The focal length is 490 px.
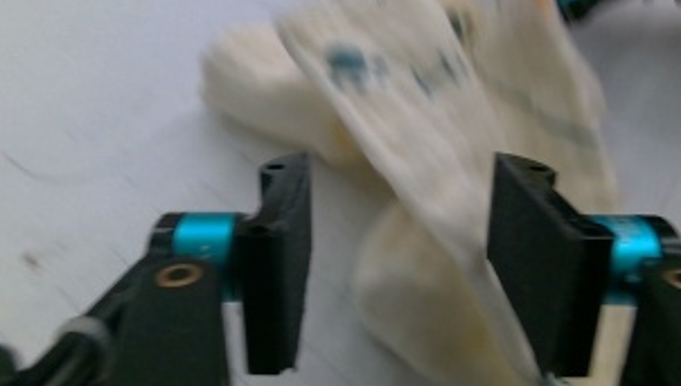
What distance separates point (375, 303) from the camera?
0.482 ft

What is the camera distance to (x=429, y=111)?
121mm

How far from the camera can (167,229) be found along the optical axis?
79mm

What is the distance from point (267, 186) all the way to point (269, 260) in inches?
0.89

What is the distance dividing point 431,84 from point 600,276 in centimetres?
7.0

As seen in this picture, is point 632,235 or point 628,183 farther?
point 628,183

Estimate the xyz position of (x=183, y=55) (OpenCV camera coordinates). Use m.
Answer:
(-0.076, -0.067, 0.237)

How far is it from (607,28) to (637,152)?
102mm

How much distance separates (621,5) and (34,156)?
0.325 meters

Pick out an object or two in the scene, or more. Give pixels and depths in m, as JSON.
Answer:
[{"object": "cloth", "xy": [418, 125], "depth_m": 0.118}]

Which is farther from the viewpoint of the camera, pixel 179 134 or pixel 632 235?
pixel 179 134

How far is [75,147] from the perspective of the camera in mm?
198

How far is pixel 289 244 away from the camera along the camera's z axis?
78mm

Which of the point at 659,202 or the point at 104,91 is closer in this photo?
the point at 659,202

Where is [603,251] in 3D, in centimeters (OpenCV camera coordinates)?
(3.8, 0.8, 6.9)

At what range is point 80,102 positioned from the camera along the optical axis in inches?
8.40

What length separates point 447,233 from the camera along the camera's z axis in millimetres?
103

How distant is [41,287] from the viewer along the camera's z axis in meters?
0.161
